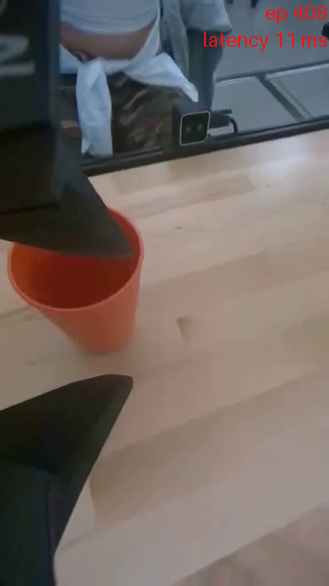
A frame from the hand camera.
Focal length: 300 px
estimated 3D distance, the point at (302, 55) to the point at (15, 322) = 2862 mm
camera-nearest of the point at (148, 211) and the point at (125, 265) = The point at (125, 265)
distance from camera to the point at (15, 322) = 294 mm
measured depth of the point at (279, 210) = 383 mm
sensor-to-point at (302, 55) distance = 2183 mm
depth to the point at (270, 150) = 446 mm
